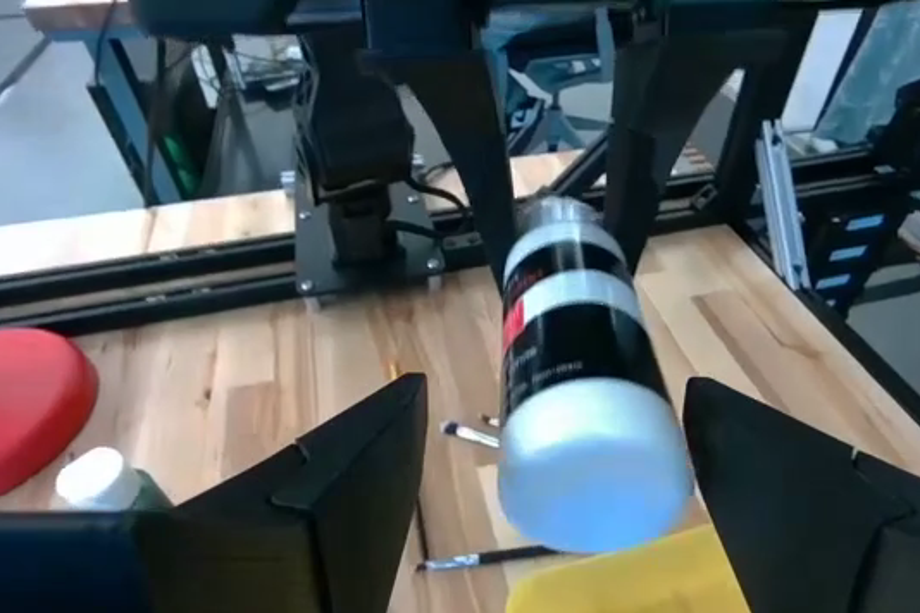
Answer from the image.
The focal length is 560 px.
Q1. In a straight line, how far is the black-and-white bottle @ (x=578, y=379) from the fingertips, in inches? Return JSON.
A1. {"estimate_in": 0.5}

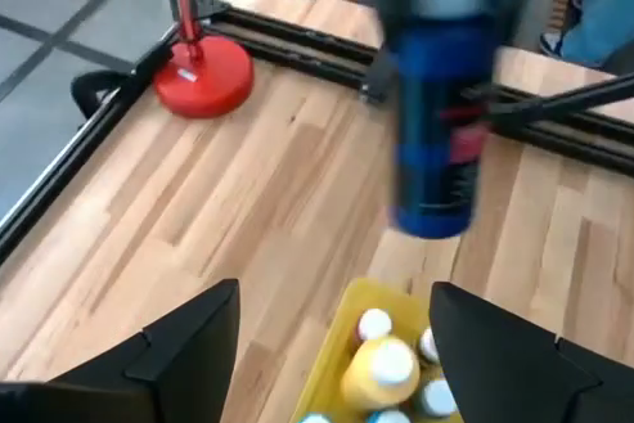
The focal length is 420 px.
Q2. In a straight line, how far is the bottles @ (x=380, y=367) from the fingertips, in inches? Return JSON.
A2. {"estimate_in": 7.7}

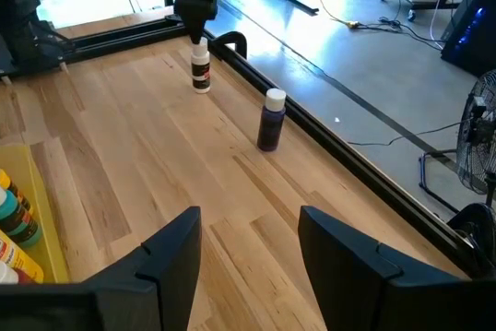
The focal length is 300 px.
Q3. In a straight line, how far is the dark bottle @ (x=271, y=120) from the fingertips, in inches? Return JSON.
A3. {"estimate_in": 13.3}

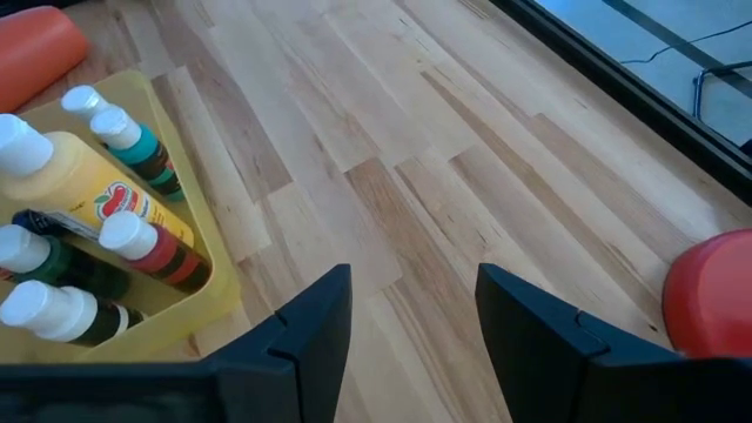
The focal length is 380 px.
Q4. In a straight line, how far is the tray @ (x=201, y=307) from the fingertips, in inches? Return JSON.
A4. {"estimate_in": 8.7}

